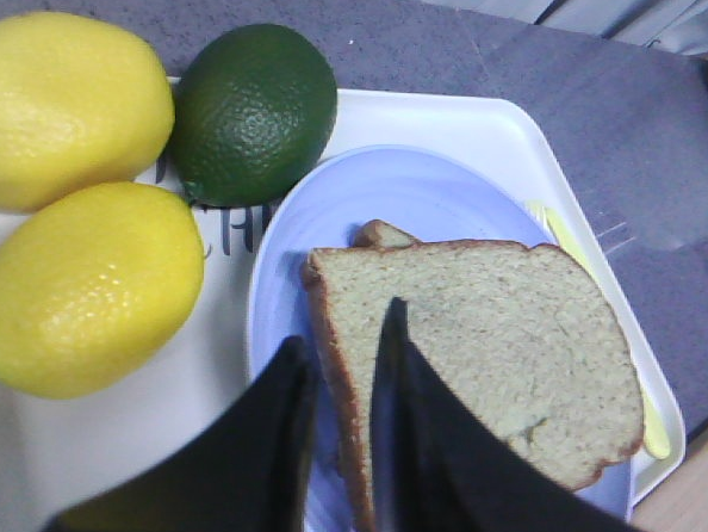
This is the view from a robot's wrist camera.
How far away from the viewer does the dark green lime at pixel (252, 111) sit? I'd estimate 8.8 inches.
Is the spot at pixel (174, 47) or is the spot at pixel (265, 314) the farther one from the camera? The spot at pixel (174, 47) sits farther back.
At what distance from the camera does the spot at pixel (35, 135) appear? Depth: 6.9 inches.
